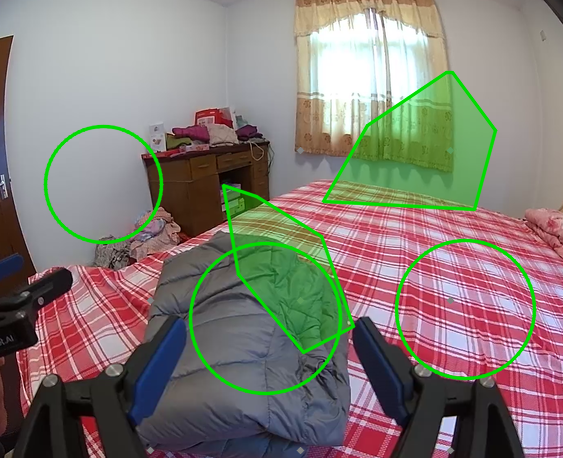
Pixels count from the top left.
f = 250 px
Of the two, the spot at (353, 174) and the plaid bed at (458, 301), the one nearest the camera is the plaid bed at (458, 301).
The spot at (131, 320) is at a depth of 0.37 metres.
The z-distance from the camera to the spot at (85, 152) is 1.40 metres.
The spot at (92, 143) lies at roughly 1.43 metres from the camera.
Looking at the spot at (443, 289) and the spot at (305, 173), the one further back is the spot at (305, 173).
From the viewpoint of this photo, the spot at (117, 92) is 1.49 metres away.
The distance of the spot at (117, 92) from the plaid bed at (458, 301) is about 2.38 metres.
